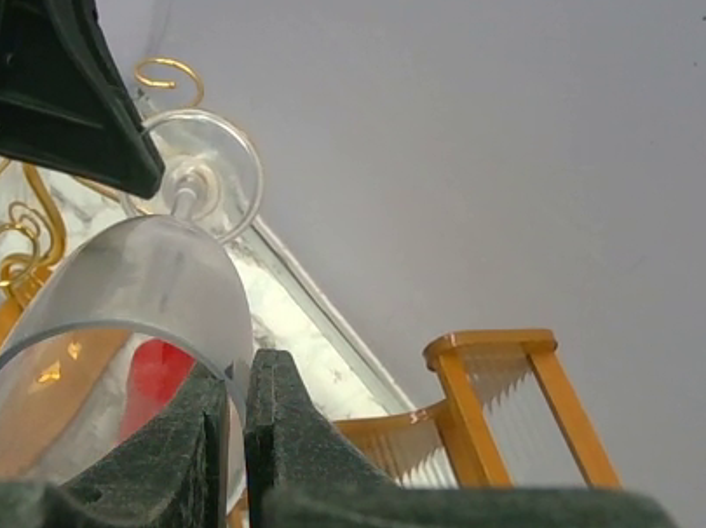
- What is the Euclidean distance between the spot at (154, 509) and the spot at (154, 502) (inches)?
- 0.2in
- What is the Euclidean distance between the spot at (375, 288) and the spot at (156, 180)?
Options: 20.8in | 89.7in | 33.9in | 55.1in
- 20.8in
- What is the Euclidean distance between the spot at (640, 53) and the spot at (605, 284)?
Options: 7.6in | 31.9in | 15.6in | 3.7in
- 7.6in
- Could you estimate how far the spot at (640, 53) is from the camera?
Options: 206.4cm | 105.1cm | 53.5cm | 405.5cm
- 53.5cm
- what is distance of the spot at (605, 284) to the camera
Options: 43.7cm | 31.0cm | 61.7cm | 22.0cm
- 61.7cm
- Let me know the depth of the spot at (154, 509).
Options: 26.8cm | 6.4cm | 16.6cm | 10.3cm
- 6.4cm
